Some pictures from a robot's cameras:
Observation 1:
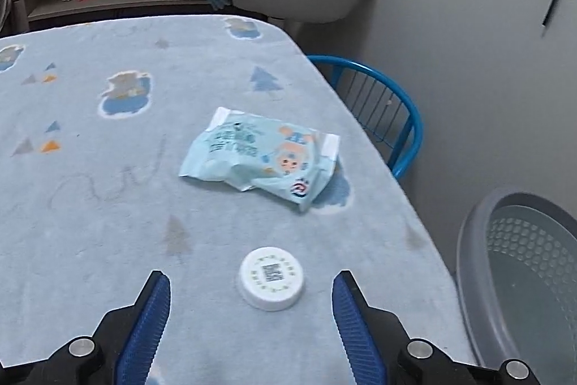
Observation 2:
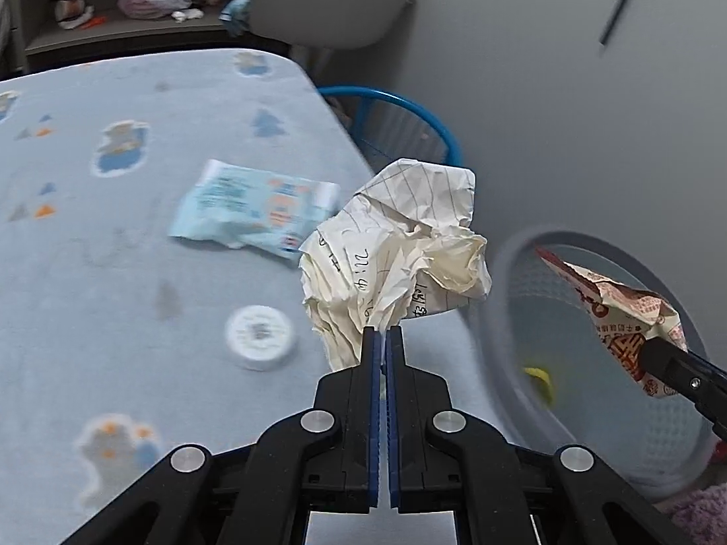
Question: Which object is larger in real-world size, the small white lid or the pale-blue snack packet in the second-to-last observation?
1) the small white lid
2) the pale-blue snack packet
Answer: 2

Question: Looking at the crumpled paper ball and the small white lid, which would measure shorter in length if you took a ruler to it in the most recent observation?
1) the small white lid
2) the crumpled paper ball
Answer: 1

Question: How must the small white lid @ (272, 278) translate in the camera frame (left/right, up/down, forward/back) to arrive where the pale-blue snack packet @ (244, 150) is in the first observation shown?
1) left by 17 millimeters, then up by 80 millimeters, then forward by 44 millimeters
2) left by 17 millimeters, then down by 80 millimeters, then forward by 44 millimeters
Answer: 1

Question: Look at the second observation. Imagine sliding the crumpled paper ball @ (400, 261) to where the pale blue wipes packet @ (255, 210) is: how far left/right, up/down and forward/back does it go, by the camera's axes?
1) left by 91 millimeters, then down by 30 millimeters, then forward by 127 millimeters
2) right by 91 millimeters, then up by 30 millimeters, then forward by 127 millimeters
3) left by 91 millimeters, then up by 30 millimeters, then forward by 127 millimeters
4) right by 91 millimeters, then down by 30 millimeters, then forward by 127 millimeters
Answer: 3

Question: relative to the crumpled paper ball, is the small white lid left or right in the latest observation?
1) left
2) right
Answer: 1

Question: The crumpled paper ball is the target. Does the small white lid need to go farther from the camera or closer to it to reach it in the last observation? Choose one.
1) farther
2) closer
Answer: 2

